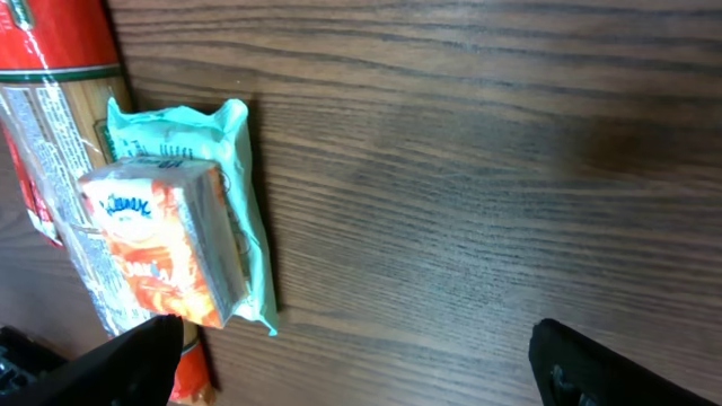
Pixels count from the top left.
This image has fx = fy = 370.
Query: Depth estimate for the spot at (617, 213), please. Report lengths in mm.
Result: 119 millimetres
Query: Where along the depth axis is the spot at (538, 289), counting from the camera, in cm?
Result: 14.2 centimetres
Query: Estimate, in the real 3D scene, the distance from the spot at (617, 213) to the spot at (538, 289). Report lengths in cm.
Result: 4.1 centimetres
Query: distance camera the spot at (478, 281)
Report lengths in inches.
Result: 6.0 inches
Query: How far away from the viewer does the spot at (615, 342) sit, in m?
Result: 0.138 metres
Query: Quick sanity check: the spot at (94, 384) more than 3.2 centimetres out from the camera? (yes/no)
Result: yes
